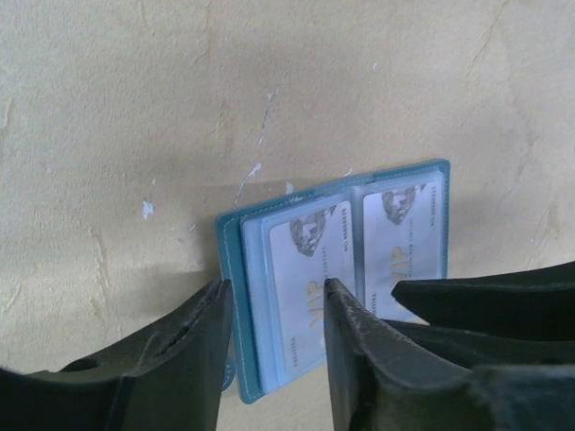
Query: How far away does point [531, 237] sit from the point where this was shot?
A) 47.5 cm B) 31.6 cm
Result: B
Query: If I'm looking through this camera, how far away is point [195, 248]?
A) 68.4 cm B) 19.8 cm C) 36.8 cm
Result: B
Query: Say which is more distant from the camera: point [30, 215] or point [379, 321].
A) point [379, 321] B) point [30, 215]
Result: B
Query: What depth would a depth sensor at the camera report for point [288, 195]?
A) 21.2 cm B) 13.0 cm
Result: A
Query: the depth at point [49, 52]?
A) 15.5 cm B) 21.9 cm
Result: A
